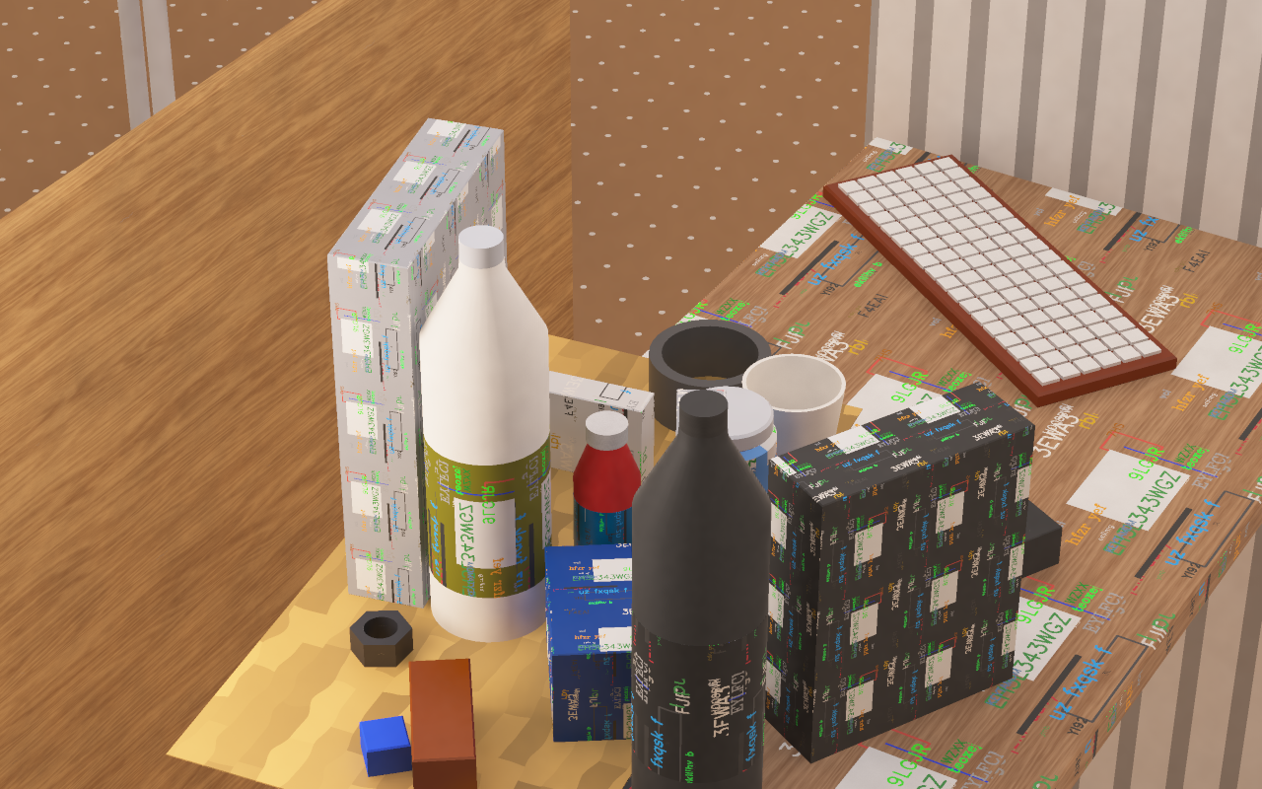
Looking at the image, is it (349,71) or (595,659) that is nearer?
(595,659)

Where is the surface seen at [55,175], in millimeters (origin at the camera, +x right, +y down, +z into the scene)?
(-761, -290, 4121)

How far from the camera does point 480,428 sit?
83.07 inches

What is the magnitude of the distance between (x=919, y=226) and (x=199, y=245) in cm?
60.9

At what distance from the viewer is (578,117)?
13.942 feet

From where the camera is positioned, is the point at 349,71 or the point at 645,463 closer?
the point at 645,463

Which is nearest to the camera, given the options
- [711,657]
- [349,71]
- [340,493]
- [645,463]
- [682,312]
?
[711,657]

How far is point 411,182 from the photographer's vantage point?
217.4cm

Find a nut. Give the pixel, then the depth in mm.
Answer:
(381,638), 2186 mm

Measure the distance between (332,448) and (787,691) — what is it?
31.91 inches

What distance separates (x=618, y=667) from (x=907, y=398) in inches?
18.75

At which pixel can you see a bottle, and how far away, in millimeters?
[486,448], 2119 millimeters

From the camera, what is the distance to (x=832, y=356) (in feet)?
8.265

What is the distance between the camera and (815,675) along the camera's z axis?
2065 millimetres

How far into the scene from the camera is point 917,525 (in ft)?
6.713

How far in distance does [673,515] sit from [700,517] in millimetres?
17

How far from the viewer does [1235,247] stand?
2.659 meters

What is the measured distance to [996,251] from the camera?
2619 millimetres

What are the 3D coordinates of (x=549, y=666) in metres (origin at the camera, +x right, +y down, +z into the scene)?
(-0.056, 0.188, 2.157)
